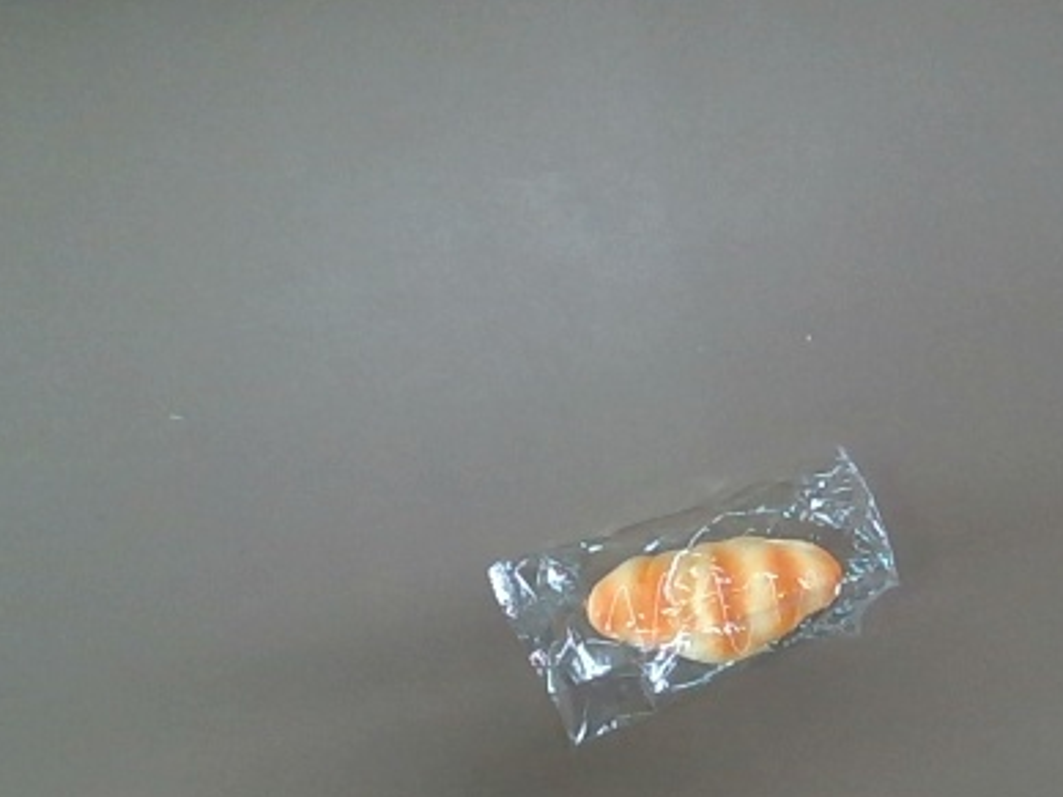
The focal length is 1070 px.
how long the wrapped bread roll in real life around 13.3 cm
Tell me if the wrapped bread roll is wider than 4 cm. yes
